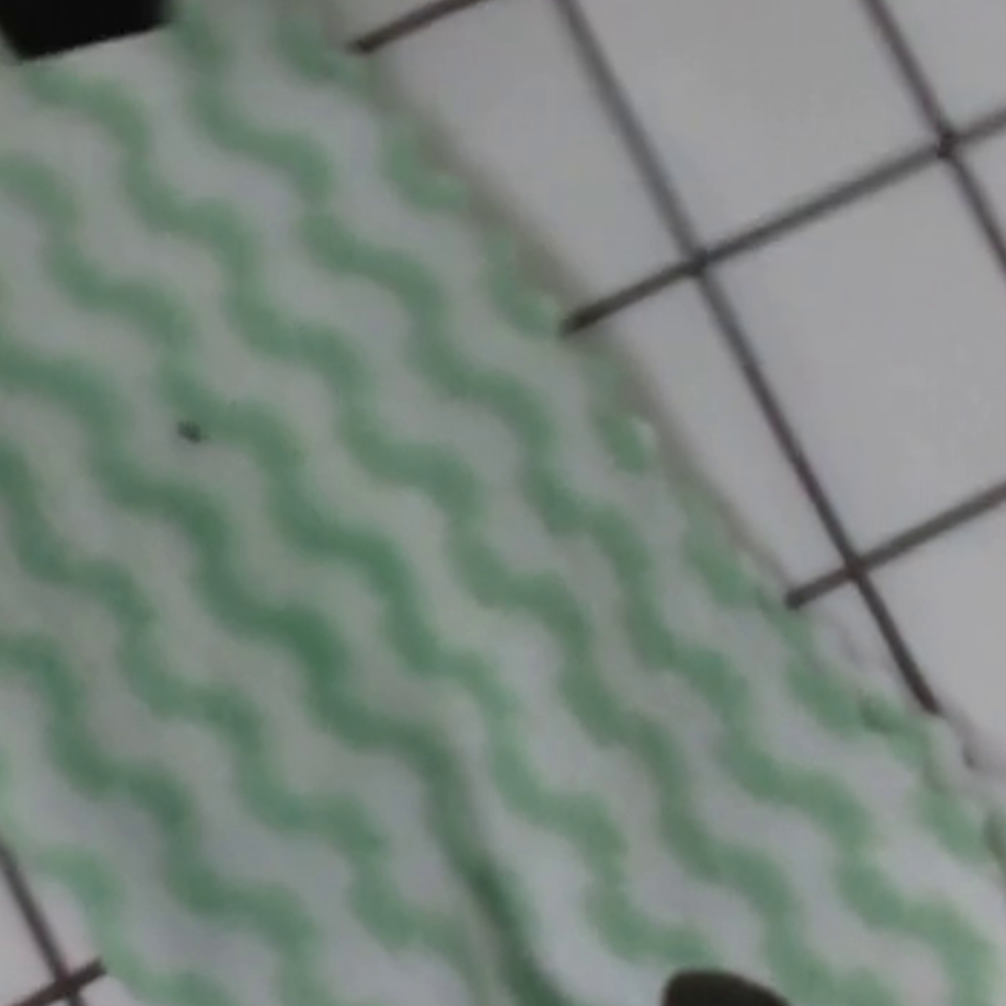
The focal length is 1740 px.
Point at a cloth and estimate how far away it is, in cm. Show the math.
Pixel: (116, 377)
Opposite edges: (59, 884), (623, 371)
Apparent size = √((623 - 59)² + (884 - 371)²) = 762 px
Real size ≈ 10.3 cm
Distance from the camera = focal length · real size / apparent size = 1740 · 10.3 / 762 = 23.5 cm
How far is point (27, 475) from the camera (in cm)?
23.1
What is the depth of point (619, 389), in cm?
24.1
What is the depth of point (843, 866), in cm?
23.5
